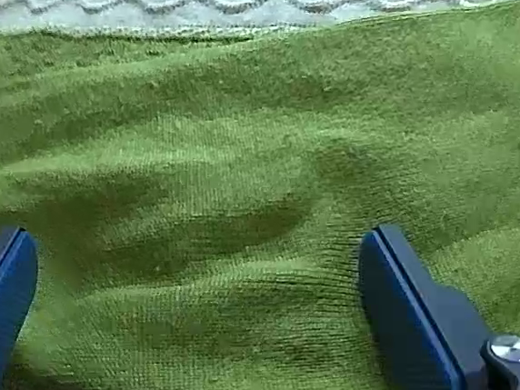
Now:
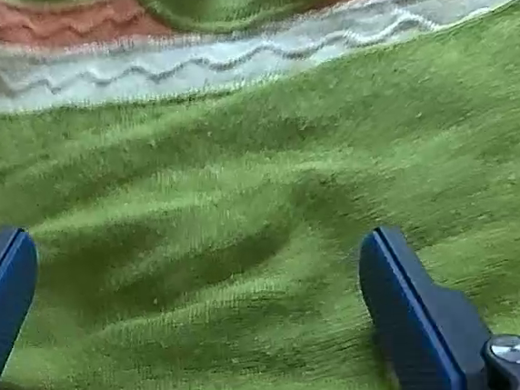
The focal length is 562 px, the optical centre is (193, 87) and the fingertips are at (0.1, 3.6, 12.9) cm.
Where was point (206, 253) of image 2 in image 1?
[219, 218]
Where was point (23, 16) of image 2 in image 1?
out of view
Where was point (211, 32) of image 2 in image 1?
out of view
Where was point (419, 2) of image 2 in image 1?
out of view
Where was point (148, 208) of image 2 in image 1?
[149, 159]
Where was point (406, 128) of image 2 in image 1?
[440, 106]
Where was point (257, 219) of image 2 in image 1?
[278, 186]
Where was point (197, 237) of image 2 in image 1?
[208, 199]
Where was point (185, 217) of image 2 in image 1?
[193, 174]
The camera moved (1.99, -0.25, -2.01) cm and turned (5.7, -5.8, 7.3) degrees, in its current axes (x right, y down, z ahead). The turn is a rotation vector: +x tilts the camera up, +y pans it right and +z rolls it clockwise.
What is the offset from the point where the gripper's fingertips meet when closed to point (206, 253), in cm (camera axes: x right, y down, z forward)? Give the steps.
Same point in image 1: (219, 218)
Lens distortion: small
Corrected for the turn = (219, 218) rotated by (-5.7, 5.8, -7.3) degrees = (299, 272)
Parallax in x = 299 - 206 = 93 px
Pixels from centre = 299 - 193 = 106 px
Depth = (focal length * move right - pixels from centre * move ahead) / parallax = (562 * 1.99 - 106 * (-2.01)) / 93 = (1118.38 - (-213.06)) / 93 = 1331.44 / 93 = 14.3 cm
Right of the camera = (x - centre x) * depth / focal length = (206 - 193) * 14.3 / 562 = 0.3 cm
Down from the camera = (y - centre y) * depth / focal length = (253 - 87) * 14.3 / 562 = 4.2 cm
Offset = (right, down, depth) - fingertips = (0.3, 4.2, 14.3) - (0.1, 3.6, 12.9) = (0.2, 0.6, 1.4) cm
Between the fingers? maybe
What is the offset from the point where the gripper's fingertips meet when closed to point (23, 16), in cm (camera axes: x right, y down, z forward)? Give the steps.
Same point in image 1: out of view, so can't triangulate
Depth by eye ~ 30.6 cm
Right of the camera ~ -9.7 cm
Down from the camera ~ -4.0 cm
Offset = (right, down, depth) - fingertips = (-9.7, -4.0, 30.6) - (0.1, 3.6, 12.9) = (-9.8, -7.6, 17.7) cm
Between the fingers? no
